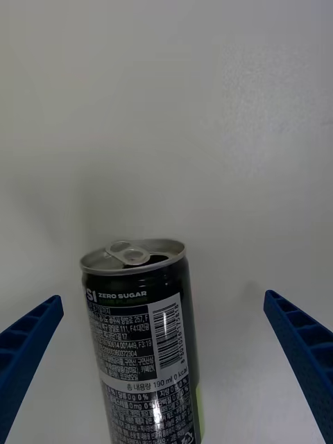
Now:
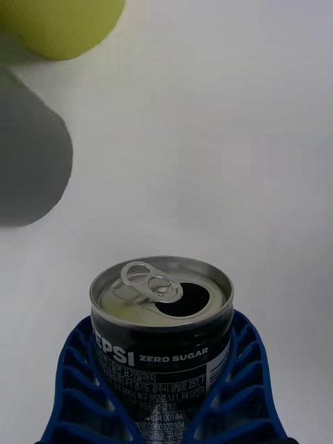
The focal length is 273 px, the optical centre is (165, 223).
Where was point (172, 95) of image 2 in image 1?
[20, 91]
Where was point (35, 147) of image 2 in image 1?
out of view
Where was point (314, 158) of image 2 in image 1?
[299, 138]
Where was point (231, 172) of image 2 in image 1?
[171, 200]
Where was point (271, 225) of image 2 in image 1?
[261, 267]
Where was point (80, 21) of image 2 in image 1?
out of view
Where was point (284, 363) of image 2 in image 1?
out of view
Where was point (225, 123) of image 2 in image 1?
[131, 116]
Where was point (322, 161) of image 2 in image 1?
[313, 141]
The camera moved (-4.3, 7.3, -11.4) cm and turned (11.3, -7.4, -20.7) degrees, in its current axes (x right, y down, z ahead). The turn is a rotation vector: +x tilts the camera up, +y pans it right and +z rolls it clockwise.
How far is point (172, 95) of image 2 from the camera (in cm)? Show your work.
Match in image 1: (20, 91)
Lens distortion: small
Without the rotation = (20, 91) rotated by (-11.3, 7.4, 20.7) degrees = (111, 125)
Parallax in x = 111 - 172 = -61 px
Pixels from centre = 111 - 165 = -54 px
Depth = (focal length * move right - pixels from centre * move ahead) / parallax = (273 * (-4.3) - (-54) * (-11.4)) / (-61) = (-1173.9 - 615.6) / (-61) = -1789.5 / (-61) = 29.3 cm
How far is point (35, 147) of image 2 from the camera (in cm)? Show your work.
Match in image 1: out of view, so can't triangulate
Estimated depth ≈ 25.0 cm
